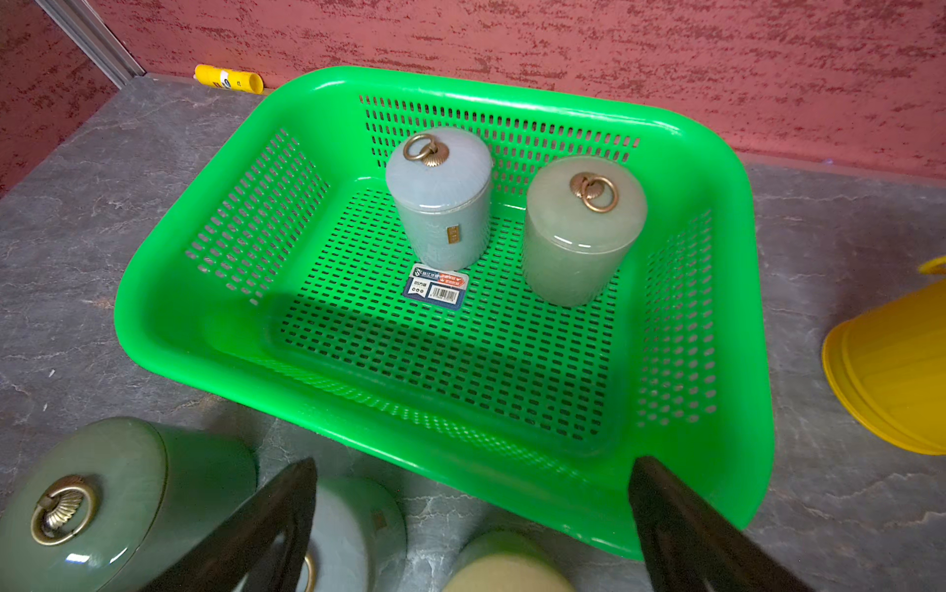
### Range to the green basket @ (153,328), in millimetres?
199mm

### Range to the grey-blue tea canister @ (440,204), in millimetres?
231mm

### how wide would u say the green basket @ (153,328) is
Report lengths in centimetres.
26.4cm

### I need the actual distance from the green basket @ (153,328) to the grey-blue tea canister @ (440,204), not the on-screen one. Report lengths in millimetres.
189mm

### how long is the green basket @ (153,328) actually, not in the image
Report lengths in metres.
0.376m

